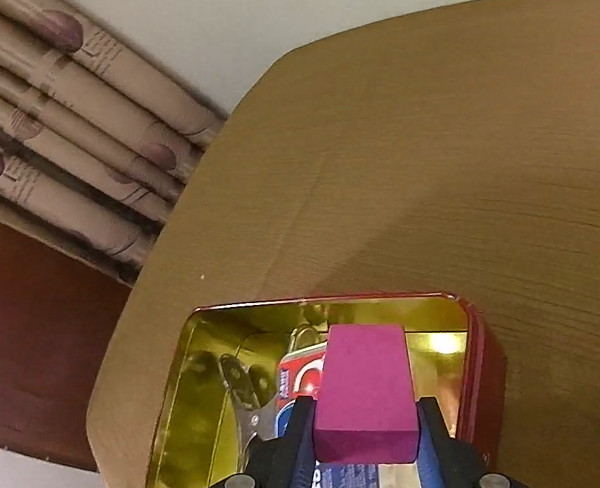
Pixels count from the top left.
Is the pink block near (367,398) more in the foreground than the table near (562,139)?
yes
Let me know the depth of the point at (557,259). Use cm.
15.9
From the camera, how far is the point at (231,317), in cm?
22.3
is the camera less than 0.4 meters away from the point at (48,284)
no
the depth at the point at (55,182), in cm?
65.4
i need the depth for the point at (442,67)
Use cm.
29.0
